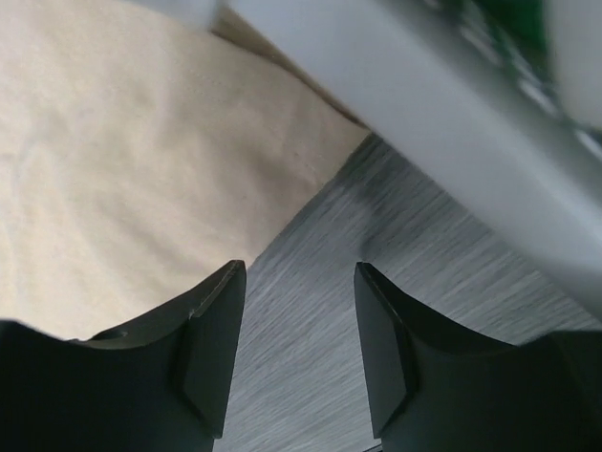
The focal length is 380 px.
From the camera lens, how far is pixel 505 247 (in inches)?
5.34

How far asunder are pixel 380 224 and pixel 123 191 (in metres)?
0.112

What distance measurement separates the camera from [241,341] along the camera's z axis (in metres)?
0.199

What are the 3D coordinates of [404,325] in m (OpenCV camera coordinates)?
(0.023, 0.022, 0.083)

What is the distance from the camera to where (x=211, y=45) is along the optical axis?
12.4cm

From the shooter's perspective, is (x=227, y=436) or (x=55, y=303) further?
(x=227, y=436)

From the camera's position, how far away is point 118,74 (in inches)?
5.42

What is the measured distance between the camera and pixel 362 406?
0.665 feet

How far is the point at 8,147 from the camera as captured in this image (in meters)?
0.169

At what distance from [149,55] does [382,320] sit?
0.386 feet

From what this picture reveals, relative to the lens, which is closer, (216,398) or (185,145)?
(216,398)

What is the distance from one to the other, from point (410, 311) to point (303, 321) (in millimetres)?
95

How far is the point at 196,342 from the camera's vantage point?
0.084 m

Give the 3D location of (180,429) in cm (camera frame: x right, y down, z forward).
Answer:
(-2.5, 4.2, 7.7)

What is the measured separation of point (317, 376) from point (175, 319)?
5.21 inches

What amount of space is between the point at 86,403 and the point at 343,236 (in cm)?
11.3

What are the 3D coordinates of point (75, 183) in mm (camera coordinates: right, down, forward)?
(-103, -19, 170)

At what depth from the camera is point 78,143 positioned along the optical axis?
0.519ft

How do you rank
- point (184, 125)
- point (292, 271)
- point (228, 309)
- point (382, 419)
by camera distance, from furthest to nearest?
point (292, 271), point (184, 125), point (228, 309), point (382, 419)

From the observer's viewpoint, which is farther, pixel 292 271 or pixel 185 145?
pixel 292 271

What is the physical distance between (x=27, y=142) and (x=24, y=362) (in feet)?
0.542

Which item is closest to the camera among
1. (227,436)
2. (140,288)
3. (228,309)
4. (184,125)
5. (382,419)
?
(382,419)

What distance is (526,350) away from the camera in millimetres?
40
